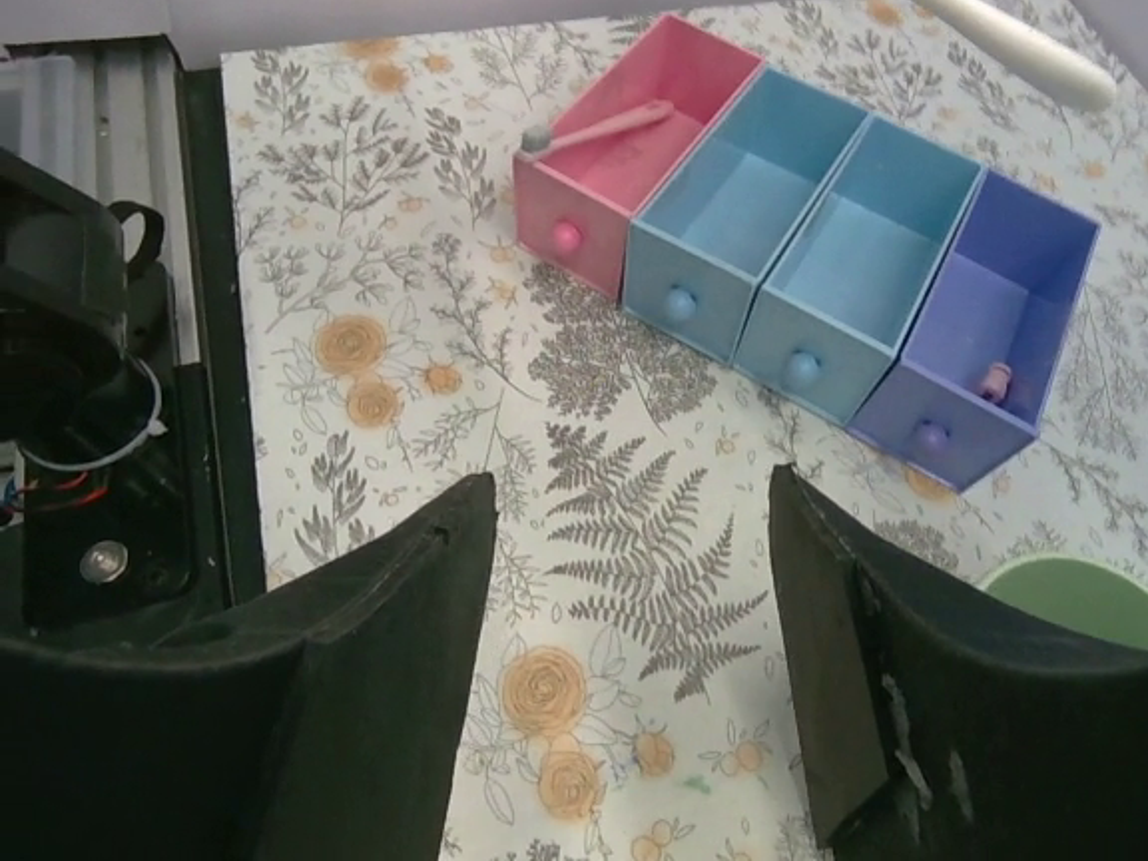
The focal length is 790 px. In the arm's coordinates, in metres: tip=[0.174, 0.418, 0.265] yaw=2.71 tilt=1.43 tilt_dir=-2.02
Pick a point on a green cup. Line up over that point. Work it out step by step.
Green cup: pixel (1083, 596)
Going straight down, the gripper lands at: (577, 715)
Error right in the image ≈ 0.165 m
Error up in the image ≈ 0.019 m
Image right, in the arm's axes = (cos(yaw), sin(yaw)) = (cos(2.71), sin(2.71)) = (-0.908, 0.418)
Image up, in the arm's axes = (-sin(yaw), cos(yaw)) = (-0.418, -0.908)
Move = error right * image right + error up * image up = 0.165 * (-0.908, 0.418) + 0.019 * (-0.418, -0.908) = (-0.158, 0.052) m
New position = tip + move = (0.174, 0.418) + (-0.158, 0.052) = (0.016, 0.470) m
Length of the move = sqrt((-0.158)^2 + 0.052^2) = 0.166 m
Already lined up (within 0.02 m)? 0.166 >= 0.02, so no
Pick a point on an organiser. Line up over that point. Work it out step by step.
Organiser: pixel (710, 234)
Going straight down, the gripper lands at: (577, 715)
Error right in the image ≈ 0.071 m
Error up in the image ≈ 0.289 m
Image right, in the arm's axes = (cos(yaw), sin(yaw)) = (cos(2.71), sin(2.71)) = (-0.908, 0.418)
Image up, in the arm's axes = (-sin(yaw), cos(yaw)) = (-0.418, -0.908)
Move = error right * image right + error up * image up = 0.071 * (-0.908, 0.418) + 0.289 * (-0.418, -0.908) = (-0.185, -0.233) m
New position = tip + move = (0.174, 0.418) + (-0.185, -0.233) = (-0.011, 0.185) m
Length of the move = sqrt((-0.185)^2 + (-0.233)^2) = 0.298 m
Already lined up (within 0.02 m)? 0.298 >= 0.02, so no
